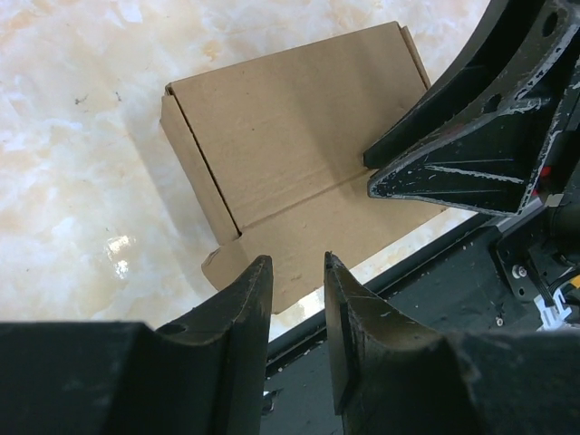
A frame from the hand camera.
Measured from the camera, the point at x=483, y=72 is 179 millimeters away.
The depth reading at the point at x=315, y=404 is 257 millimeters.
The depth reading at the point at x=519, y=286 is 339 millimeters.
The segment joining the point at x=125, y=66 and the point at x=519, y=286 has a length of 384 millimeters.
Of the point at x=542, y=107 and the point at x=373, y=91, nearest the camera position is the point at x=542, y=107.
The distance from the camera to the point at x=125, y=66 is 231 millimeters.
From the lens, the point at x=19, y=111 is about 207 millimeters away.
